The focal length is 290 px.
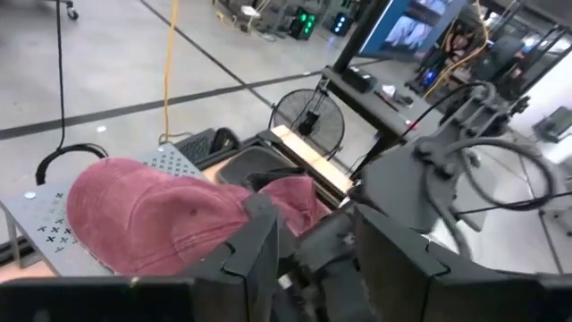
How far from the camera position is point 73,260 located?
29.0cm

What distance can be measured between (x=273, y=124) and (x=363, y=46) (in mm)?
1319

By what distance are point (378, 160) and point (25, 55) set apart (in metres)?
2.423

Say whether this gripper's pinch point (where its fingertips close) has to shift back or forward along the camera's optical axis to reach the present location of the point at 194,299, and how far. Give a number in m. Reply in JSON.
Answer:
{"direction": "back", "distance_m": 0.074}

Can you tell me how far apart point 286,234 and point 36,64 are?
230.7cm

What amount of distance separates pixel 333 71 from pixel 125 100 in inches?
58.83

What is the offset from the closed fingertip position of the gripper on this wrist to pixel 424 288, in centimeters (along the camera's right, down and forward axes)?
(1.8, 0.7, -5.0)

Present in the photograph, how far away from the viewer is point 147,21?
115.32 inches

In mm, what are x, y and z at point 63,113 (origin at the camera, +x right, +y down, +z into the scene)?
(-1255, -283, 1592)

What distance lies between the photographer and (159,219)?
0.925 ft

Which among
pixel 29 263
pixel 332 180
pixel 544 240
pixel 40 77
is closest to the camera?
pixel 29 263

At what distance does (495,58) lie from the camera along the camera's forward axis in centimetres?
298.6

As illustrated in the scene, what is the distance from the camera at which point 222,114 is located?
2372mm

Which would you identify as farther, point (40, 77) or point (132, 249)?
point (40, 77)

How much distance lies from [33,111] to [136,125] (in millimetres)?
497

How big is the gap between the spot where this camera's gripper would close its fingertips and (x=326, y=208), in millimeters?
607

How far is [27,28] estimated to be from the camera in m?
1.978

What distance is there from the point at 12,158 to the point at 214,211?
60.94 inches

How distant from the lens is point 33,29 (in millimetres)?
2002

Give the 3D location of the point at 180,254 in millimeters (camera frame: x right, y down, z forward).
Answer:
(-101, 85, 271)

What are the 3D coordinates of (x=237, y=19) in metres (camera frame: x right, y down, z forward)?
(-0.722, -2.045, 4.068)

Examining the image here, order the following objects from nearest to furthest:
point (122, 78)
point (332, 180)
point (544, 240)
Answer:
point (332, 180), point (122, 78), point (544, 240)

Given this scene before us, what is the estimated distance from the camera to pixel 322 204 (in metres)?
0.711

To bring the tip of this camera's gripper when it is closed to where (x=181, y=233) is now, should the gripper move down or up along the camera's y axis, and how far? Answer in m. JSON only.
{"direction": "down", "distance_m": 0.048}

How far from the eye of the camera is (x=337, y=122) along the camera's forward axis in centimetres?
211.6

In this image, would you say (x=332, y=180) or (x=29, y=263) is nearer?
(x=29, y=263)

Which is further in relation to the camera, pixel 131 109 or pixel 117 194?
pixel 131 109
